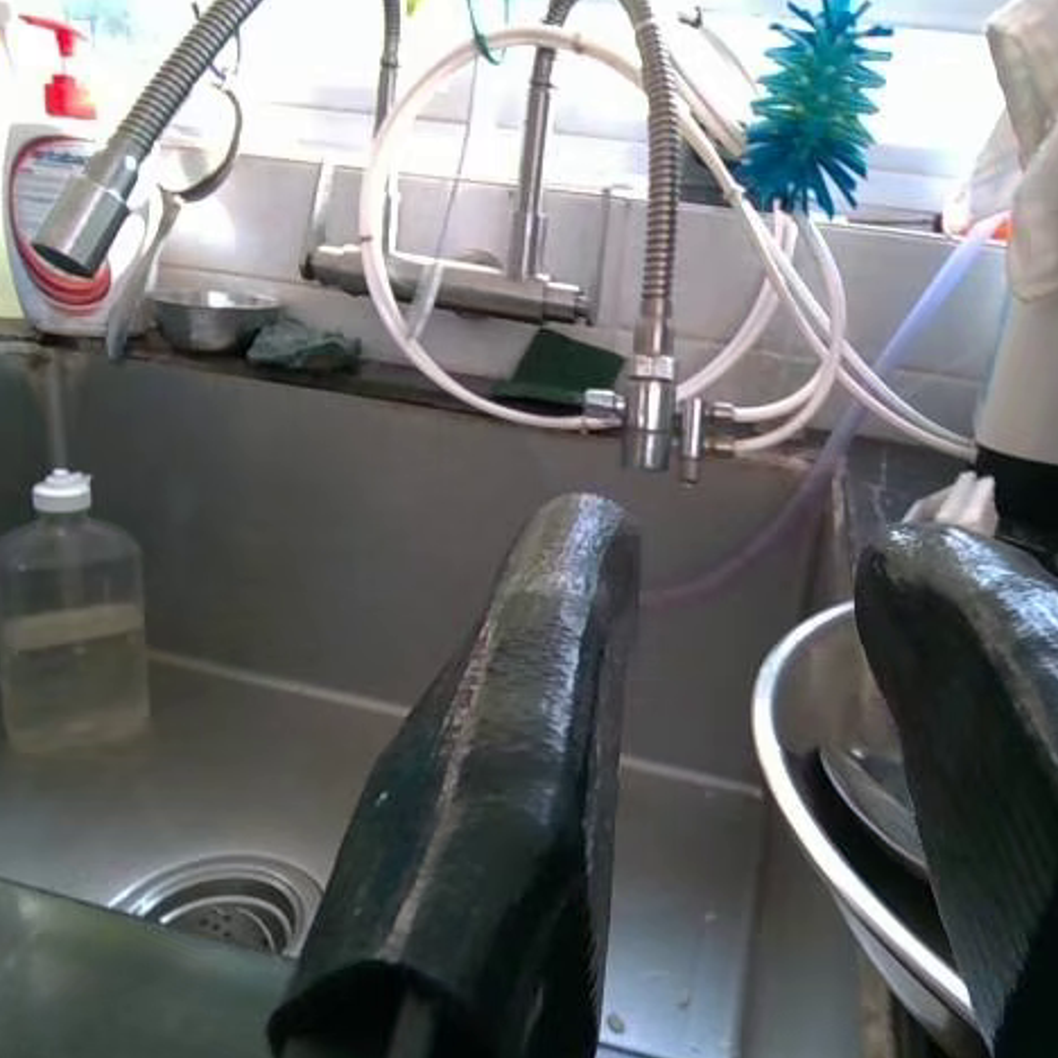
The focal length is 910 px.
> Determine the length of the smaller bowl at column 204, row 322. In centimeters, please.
7.4 cm
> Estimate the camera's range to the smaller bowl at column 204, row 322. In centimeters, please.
58.2 cm
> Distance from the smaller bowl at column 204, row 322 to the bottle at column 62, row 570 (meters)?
0.178 m
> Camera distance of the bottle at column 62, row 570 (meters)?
0.526 m
